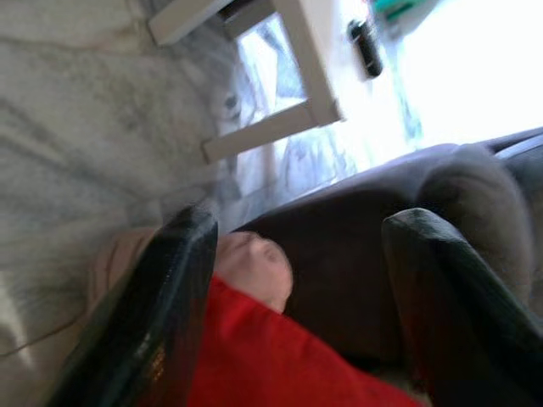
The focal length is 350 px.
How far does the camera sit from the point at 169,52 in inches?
30.22

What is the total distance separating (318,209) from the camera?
455 millimetres

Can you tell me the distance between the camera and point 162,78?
0.746 m

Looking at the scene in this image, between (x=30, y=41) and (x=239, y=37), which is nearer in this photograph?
(x=30, y=41)

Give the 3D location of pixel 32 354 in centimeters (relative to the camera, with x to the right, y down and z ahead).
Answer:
(-33.5, 20.7, 47.2)

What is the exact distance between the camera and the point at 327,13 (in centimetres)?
59.9

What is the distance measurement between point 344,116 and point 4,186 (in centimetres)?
52.8

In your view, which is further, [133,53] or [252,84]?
[252,84]

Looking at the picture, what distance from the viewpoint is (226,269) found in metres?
0.375

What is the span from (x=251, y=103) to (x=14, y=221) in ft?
2.150

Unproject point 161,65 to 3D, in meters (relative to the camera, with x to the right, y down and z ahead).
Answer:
(-0.249, -0.306, 0.749)

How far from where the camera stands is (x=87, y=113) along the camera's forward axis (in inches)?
23.24

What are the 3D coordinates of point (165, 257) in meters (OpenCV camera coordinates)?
(-0.022, 0.010, 0.067)

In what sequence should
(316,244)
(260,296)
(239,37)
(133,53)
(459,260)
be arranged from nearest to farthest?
(459,260)
(260,296)
(316,244)
(133,53)
(239,37)

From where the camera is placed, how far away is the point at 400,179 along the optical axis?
0.419 metres

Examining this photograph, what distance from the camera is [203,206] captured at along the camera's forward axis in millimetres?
780

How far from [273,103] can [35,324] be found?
83.5 centimetres

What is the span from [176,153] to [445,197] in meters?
0.566

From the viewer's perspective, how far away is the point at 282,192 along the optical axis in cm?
103.5

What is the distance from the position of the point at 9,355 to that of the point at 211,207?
44.7cm

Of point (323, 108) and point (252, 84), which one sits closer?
point (323, 108)

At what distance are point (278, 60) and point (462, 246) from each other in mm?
1173

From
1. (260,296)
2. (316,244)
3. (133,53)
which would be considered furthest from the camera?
(133,53)
